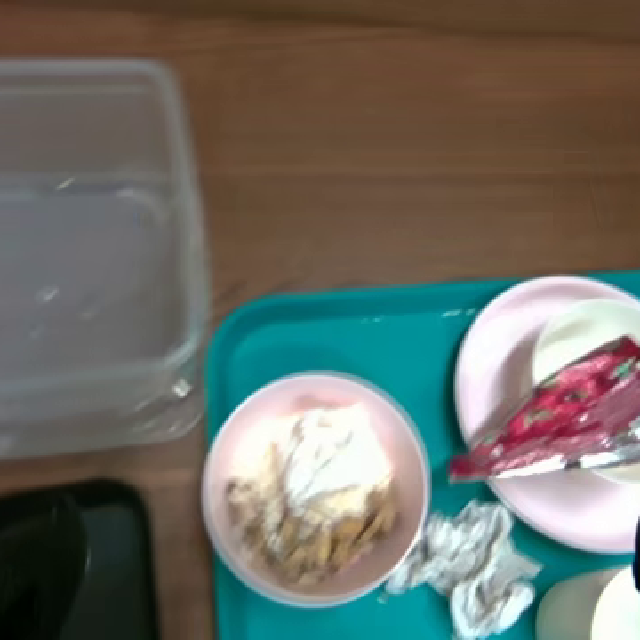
Gripper needs to face the white tissue at (461, 559). What's the shift across and up/down?
A) 5.6 cm left, 19.1 cm down
B) 5.6 cm left, 19.1 cm up
C) 5.6 cm right, 19.1 cm down
D) 5.6 cm right, 19.1 cm up
C
What lateral correction lines the TCP up with the teal tray at (379, 335)? Use cm.
1.1 cm right.
Looking down from my wrist, is the bowl at (312, 390) off to my left?
A) No
B) Yes
B
how far sideways is the plate at (584, 509) from the tool tip
A) 14.2 cm right
B) 14.2 cm left
A
